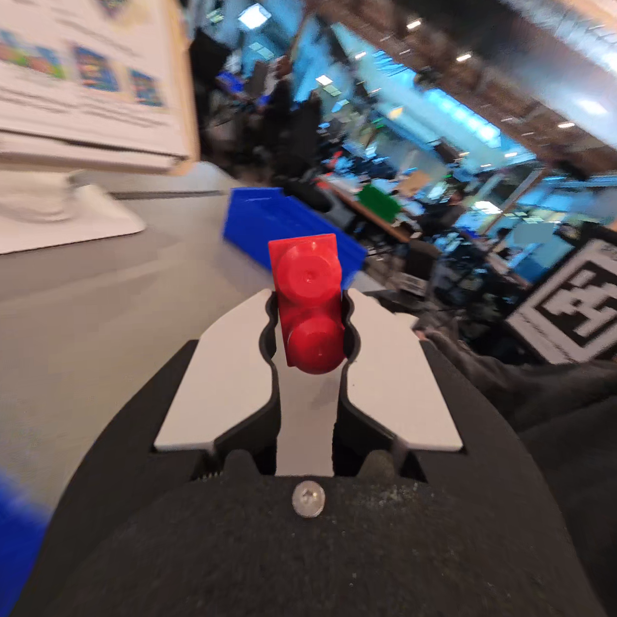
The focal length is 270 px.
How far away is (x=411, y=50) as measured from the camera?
5028 mm

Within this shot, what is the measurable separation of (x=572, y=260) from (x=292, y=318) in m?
0.835

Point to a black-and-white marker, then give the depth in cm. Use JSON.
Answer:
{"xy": [582, 303], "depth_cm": 60.4}

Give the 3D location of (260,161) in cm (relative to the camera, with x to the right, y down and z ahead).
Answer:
(-65.1, -198.5, 366.3)

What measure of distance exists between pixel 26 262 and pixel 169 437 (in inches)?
15.50

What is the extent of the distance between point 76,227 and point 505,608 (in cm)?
52.3

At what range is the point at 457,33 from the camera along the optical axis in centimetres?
314.5

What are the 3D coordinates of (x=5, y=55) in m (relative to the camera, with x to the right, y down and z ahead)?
(-0.261, -0.218, 0.238)

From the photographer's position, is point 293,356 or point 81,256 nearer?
point 293,356

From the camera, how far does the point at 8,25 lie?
238 mm

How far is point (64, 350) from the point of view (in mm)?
265

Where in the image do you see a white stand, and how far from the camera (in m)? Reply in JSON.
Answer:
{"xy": [61, 213], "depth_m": 0.385}

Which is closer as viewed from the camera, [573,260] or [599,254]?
[599,254]

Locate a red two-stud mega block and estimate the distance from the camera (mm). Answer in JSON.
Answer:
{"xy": [308, 303], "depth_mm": 112}

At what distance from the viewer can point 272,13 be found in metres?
4.908

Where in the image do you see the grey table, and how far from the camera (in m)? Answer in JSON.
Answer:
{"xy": [96, 321], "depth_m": 0.303}

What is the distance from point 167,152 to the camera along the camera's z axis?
392 mm

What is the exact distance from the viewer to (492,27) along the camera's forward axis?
115.38 inches

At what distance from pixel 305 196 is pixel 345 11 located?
532.2 centimetres

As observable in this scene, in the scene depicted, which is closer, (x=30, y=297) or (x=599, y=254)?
(x=30, y=297)

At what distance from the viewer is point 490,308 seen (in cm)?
344.6
